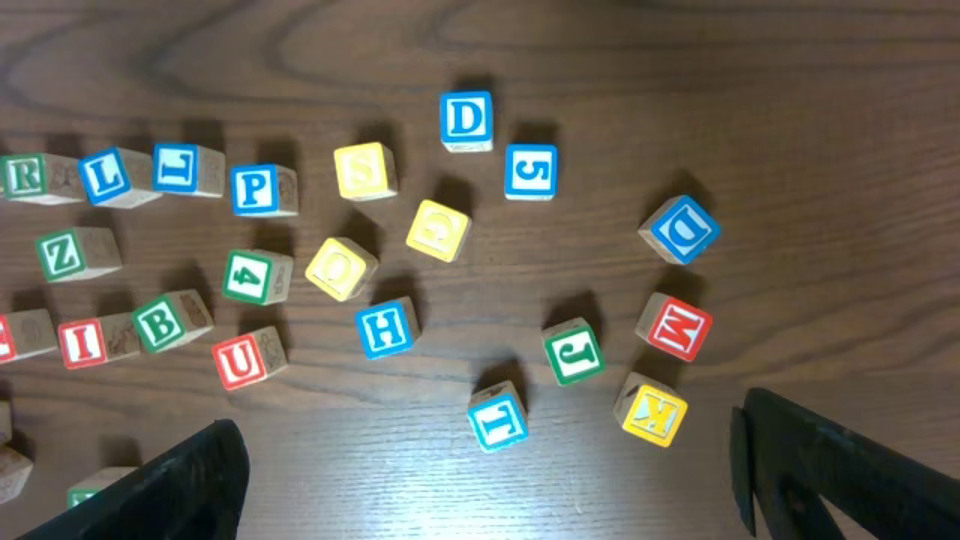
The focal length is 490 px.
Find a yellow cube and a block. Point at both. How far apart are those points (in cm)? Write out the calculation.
Yellow cube: pixel (441, 225), depth: about 29.4 cm
Block: pixel (651, 407), depth: about 28.8 cm
Offset across the image: about 16.5 cm
Depth offset = 29.4 - 28.8 = 0.6 cm
Distance = sqrt(offset across the image^2 + depth offset^2) = sqrt(16.5^2 + 0.6^2) = 16.5 cm
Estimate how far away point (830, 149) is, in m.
0.303
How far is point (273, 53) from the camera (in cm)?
32.8
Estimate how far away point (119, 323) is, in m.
0.330
